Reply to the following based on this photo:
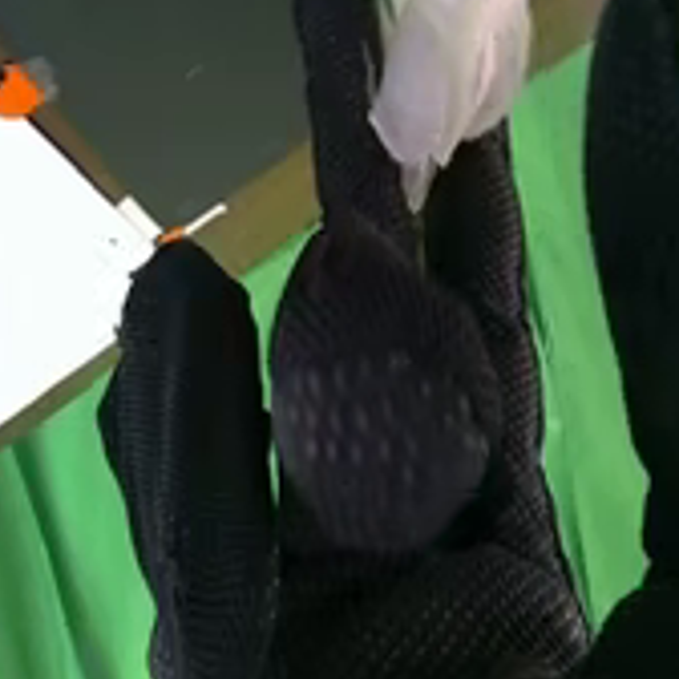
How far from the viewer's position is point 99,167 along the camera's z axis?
18.4cm

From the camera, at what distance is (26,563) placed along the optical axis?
125.0cm

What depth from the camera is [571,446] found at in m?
1.229

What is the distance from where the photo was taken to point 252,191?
0.916ft

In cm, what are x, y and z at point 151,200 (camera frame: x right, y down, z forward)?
(-9.1, -3.8, 22.2)

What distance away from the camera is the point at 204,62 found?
171 millimetres

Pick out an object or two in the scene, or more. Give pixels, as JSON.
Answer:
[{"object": "white flower", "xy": [462, 18]}]

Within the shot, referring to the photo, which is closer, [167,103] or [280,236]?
[167,103]

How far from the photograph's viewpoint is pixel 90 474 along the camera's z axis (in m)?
1.266

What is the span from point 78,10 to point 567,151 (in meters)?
1.342

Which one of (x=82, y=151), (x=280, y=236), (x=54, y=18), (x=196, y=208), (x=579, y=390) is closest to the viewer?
(x=54, y=18)

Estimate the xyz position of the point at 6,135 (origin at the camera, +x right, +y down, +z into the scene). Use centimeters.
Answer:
(-10.8, -3.7, 14.9)

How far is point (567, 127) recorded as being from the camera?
1238 mm

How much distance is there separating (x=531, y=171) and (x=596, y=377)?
0.365 meters

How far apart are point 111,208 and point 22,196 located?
39 mm

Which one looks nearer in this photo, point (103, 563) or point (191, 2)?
point (191, 2)

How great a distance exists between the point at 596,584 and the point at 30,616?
4.926 ft

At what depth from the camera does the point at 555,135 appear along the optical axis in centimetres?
124.4
